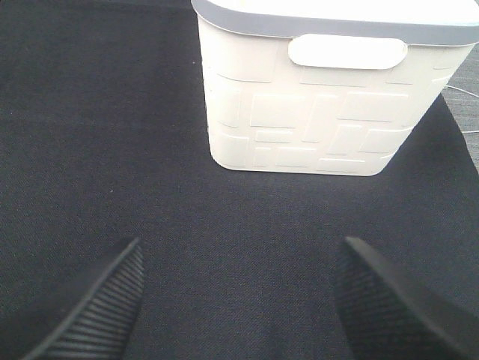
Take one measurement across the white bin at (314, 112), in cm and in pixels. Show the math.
Real size ≈ 20.8 cm
Edge pixels: (204, 88), (443, 88)
Size in the image = 443 − 204 = 239 px
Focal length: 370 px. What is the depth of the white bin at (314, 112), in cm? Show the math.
Depth = focal length × real size ÷ size in the image = 370 × 20.8 ÷ 239 = 32.2 cm
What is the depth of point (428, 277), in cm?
38.1
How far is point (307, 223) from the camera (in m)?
0.41
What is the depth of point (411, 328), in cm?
8.0
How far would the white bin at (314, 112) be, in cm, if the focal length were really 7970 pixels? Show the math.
Depth = focal length × real size ÷ size in the image = 7970 × 20.8 ÷ 239 = 693.6 cm
